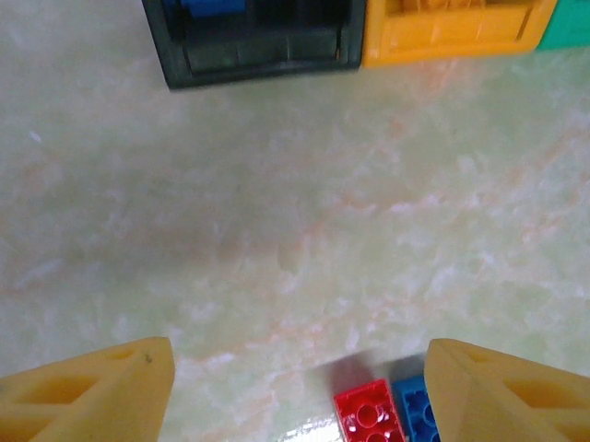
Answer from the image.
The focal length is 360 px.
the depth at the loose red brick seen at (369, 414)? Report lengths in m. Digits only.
0.204

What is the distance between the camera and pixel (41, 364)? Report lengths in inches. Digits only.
8.4

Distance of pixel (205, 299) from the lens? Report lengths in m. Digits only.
0.227

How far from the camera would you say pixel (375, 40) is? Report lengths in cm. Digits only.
21.6

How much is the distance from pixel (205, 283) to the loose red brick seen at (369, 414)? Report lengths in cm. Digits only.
12.4

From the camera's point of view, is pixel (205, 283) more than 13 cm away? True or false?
true

